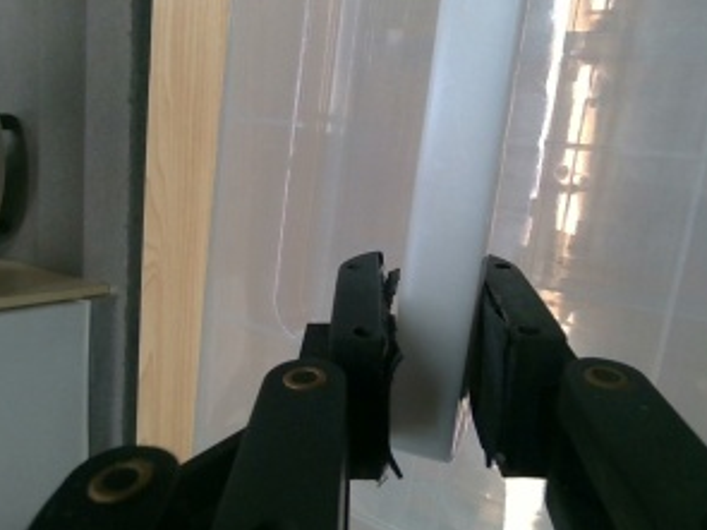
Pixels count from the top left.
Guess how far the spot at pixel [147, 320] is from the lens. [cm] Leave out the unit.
47.4

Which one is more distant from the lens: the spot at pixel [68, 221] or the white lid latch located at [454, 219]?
spot at pixel [68, 221]

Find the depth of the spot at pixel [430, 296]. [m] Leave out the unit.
0.093

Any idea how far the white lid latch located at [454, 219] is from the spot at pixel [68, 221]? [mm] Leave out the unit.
1728

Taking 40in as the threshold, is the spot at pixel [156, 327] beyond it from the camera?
No

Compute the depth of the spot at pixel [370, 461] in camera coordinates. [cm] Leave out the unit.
8.6

